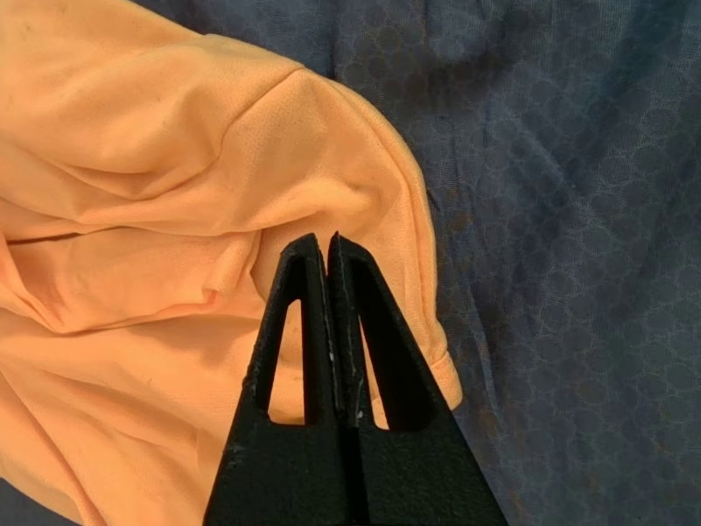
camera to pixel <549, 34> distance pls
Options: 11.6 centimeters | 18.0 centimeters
18.0 centimeters

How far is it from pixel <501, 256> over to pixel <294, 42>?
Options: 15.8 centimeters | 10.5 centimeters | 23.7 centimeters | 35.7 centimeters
10.5 centimeters

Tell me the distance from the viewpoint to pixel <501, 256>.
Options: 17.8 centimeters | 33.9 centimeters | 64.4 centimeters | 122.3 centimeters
17.8 centimeters

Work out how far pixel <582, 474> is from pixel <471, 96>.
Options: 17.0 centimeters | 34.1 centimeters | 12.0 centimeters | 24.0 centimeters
12.0 centimeters

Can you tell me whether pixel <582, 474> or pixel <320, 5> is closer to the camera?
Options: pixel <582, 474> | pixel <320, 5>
pixel <582, 474>

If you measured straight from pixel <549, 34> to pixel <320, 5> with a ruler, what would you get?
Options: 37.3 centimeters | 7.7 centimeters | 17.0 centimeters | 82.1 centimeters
7.7 centimeters

